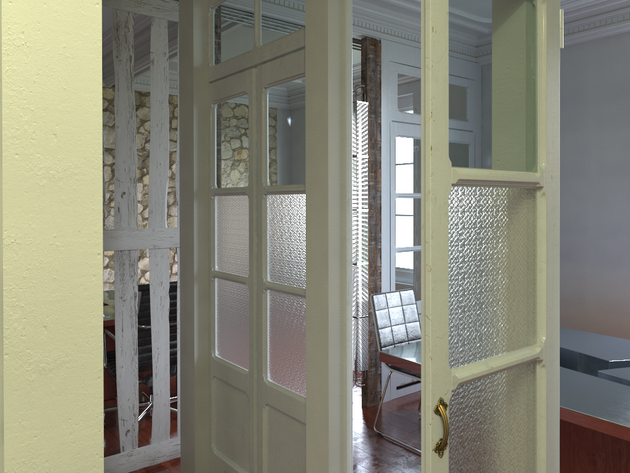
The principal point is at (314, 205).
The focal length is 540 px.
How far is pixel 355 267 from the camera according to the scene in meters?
4.03

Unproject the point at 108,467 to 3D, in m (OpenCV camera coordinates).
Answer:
(-1.14, 1.44, 3.00)

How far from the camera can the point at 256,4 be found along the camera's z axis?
8.27ft

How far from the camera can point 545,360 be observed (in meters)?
1.37

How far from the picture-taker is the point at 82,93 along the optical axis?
604 mm

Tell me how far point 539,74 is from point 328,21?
869mm

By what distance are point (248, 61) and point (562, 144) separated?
292cm

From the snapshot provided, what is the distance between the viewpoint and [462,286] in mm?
1184

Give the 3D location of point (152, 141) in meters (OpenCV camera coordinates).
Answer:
(-0.94, -0.37, 3.15)

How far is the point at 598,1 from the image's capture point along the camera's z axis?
391 cm

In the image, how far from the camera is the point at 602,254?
413 centimetres

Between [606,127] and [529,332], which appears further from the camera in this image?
[606,127]

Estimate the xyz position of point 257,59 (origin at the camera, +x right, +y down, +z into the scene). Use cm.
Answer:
(-27, -67, 251)

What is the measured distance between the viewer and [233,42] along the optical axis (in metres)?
2.71

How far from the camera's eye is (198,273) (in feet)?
9.42

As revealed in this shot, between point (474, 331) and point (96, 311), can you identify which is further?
point (474, 331)

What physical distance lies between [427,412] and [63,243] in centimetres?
81

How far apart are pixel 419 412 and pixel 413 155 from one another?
1959mm

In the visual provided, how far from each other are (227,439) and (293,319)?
36.1 inches

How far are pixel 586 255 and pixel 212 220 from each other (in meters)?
2.98

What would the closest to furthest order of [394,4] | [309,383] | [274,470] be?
[309,383] → [274,470] → [394,4]

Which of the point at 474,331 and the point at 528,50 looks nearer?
the point at 474,331

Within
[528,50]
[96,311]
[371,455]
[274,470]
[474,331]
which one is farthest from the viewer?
[371,455]
